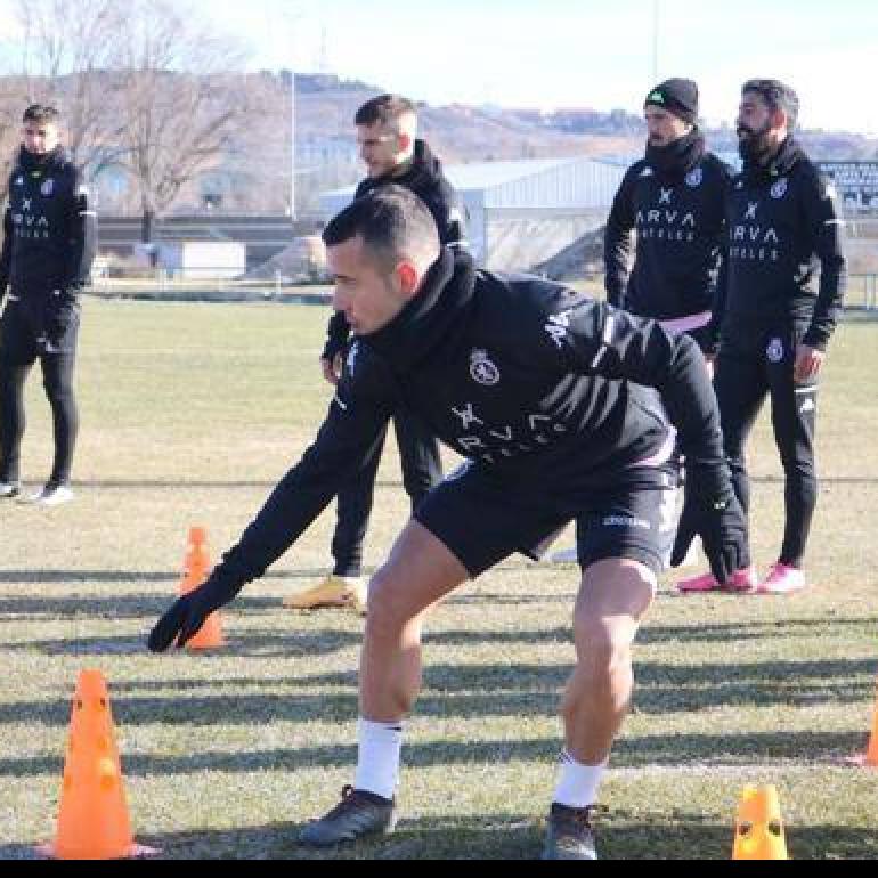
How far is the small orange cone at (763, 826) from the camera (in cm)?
483.2
